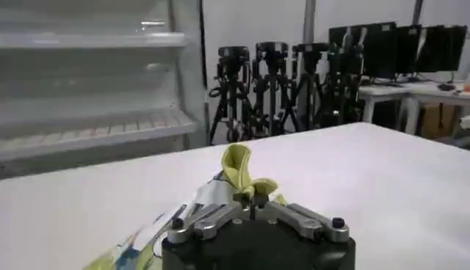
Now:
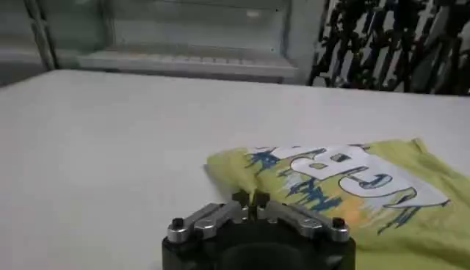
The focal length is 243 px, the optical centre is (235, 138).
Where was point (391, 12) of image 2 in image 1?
[263, 62]
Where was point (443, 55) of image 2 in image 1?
[310, 88]
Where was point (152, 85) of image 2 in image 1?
[15, 191]
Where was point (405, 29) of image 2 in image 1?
[278, 72]
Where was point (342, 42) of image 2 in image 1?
[230, 91]
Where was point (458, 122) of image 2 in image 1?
[317, 156]
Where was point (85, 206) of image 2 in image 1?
out of view
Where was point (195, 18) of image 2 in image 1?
[82, 89]
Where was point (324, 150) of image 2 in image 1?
hidden
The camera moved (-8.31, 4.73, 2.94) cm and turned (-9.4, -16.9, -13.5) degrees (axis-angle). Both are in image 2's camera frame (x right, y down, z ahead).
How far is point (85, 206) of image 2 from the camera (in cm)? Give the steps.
Match in image 1: out of view, so can't triangulate
Estimated depth ≈ 20.8 cm
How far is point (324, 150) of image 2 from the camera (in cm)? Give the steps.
Match in image 1: hidden, so can't triangulate
Estimated depth ≈ 30.1 cm
